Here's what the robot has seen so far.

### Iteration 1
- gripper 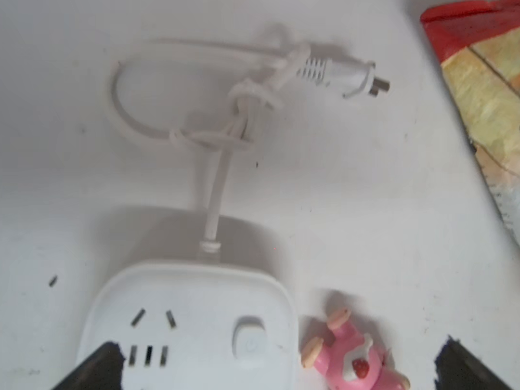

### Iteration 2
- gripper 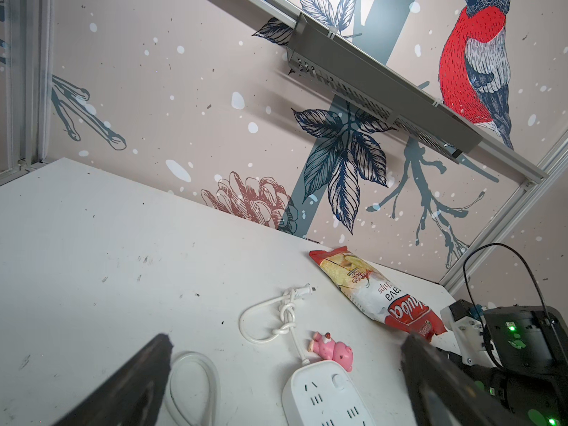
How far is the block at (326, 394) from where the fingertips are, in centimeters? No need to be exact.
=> Around 26 centimeters.
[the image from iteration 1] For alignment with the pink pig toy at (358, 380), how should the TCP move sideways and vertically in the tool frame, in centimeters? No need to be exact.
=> Right by 4 centimeters, down by 8 centimeters.
